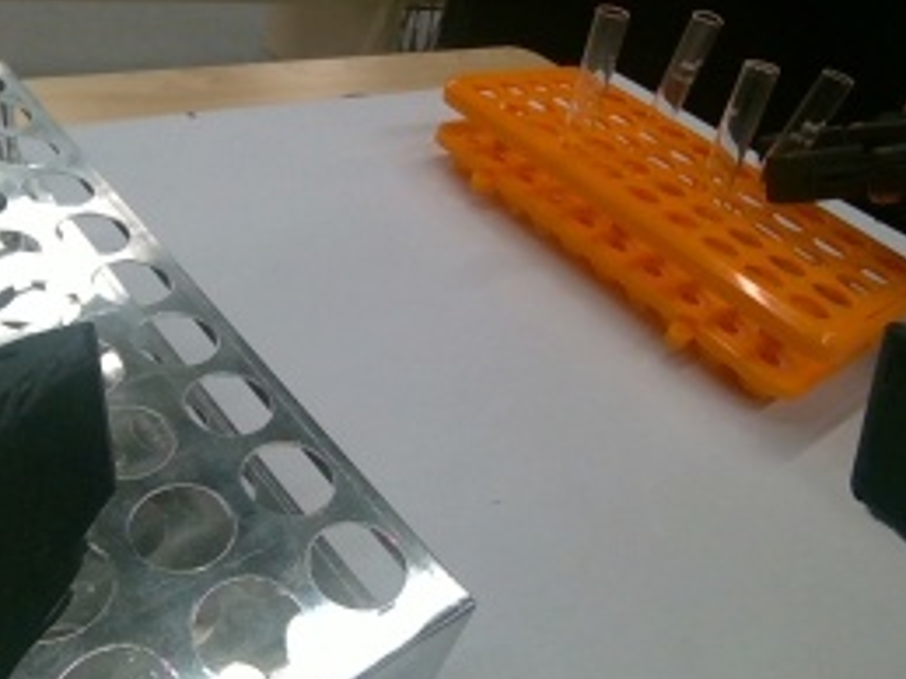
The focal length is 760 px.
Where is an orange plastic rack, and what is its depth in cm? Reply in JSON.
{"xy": [764, 281], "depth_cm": 32.8}
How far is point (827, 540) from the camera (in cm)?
27.9
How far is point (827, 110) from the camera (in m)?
0.350
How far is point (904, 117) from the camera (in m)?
0.365
